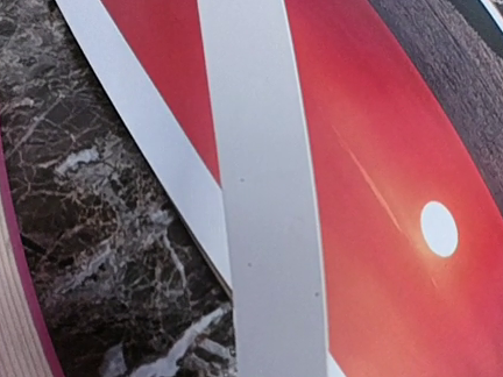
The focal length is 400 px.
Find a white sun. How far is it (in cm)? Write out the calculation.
Position in the image: (437, 219)
Edges: (430, 201), (448, 257)
Apparent size = sqrt((448 - 430)^2 + (257 - 201)^2) = 59 px
Actual size ≈ 2.7 cm
Distance = focal length * actual size / apparent size = 400 * 2.7 / 59 = 18.3 cm
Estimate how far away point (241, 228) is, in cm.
8.7
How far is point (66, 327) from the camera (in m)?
0.11
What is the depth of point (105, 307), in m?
0.12
